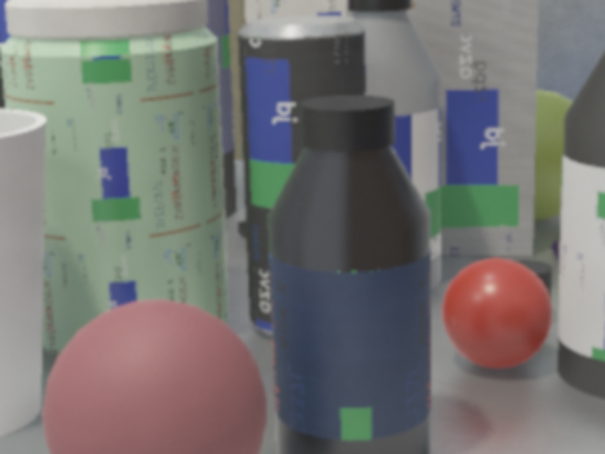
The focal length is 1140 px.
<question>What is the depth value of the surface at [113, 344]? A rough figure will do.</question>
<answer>32 cm</answer>
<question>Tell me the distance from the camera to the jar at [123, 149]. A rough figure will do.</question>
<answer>44 cm</answer>
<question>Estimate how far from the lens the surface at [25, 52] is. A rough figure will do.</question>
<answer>44 cm</answer>
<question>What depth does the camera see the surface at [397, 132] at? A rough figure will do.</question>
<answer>52 cm</answer>
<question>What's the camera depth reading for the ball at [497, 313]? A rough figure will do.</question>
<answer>43 cm</answer>
